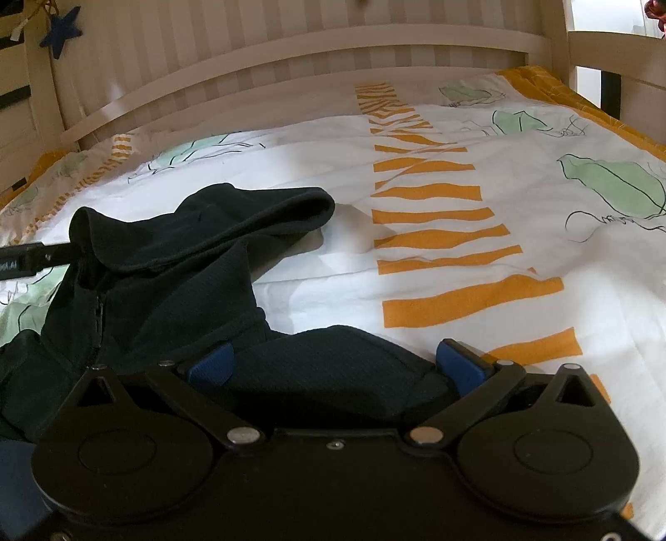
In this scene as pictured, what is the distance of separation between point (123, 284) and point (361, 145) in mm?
299

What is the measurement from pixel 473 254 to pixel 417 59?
83.5 centimetres

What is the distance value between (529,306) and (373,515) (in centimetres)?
12.7

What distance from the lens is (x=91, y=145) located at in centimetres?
86.2

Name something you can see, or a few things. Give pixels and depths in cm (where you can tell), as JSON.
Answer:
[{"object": "bed rail", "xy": [615, 45]}, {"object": "blue star", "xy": [62, 29]}, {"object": "garment", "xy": [333, 362]}, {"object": "white duvet", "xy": [416, 137], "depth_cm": 36.3}]

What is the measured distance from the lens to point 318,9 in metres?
0.650

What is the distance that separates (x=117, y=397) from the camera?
58mm

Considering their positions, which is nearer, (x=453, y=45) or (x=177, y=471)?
(x=177, y=471)

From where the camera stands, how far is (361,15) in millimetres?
657

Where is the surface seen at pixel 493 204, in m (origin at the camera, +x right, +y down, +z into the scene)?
(0.123, -0.053, 0.219)

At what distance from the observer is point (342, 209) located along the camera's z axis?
0.242 meters

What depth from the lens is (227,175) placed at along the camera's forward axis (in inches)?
13.62

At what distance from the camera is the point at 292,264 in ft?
0.649

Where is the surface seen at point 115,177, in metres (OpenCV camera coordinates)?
(-0.547, -0.234, 0.597)

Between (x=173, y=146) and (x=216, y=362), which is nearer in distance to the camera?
(x=216, y=362)

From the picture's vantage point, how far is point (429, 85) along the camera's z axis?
2.155 feet

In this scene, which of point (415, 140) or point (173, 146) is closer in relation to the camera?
point (415, 140)

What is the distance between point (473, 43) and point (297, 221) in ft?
2.892
